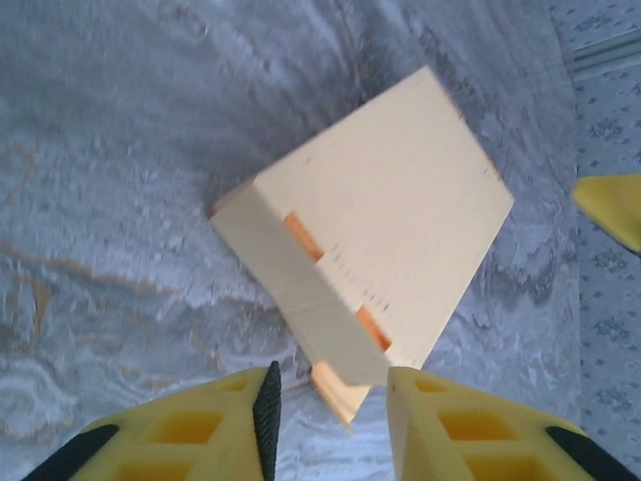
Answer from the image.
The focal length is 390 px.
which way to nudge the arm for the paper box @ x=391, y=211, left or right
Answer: From what I can see, right.
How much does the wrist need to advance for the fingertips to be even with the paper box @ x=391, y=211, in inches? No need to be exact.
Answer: About 4 inches along the axis.
